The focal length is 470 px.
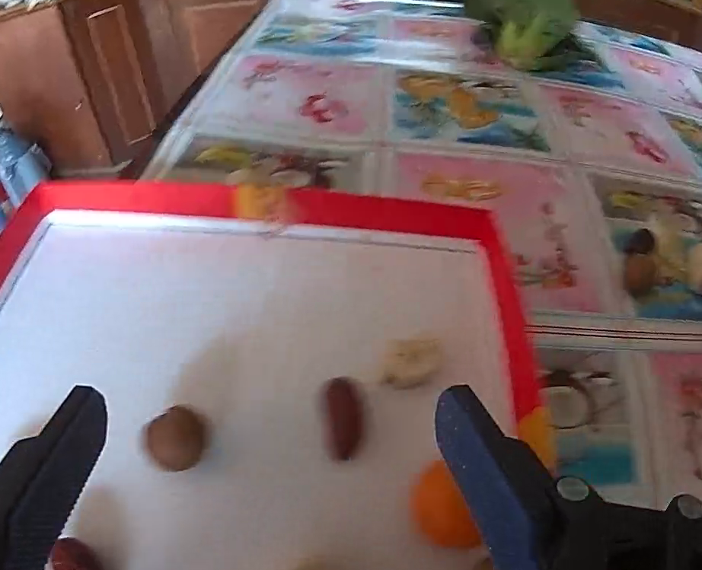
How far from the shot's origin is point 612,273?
0.804 feet

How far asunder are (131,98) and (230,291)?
1.364 m

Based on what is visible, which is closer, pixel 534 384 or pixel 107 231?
pixel 534 384

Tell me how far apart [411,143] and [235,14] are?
1109 millimetres

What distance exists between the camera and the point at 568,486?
7.6cm

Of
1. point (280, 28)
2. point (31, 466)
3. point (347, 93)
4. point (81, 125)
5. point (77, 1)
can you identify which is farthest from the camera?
point (81, 125)

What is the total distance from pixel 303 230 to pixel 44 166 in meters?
1.457

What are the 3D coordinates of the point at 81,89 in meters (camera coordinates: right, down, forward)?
(-0.784, -0.591, 1.141)

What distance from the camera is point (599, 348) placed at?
0.213 metres

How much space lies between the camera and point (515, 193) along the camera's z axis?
28.8cm

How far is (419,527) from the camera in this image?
0.471 feet

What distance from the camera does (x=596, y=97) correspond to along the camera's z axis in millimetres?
391

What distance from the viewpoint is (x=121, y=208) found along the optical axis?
235mm

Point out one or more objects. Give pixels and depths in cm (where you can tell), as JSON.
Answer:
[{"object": "red-rimmed tray", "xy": [495, 253], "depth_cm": 22.5}, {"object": "patterned tablecloth", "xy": [693, 412]}, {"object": "round brown fruit", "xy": [176, 437], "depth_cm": 14.7}]

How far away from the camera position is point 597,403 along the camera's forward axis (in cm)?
19.3

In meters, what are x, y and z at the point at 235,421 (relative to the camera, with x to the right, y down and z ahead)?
(-0.044, 0.054, 0.174)

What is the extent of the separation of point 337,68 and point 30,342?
1.134ft

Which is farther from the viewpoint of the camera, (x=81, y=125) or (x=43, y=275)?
(x=81, y=125)
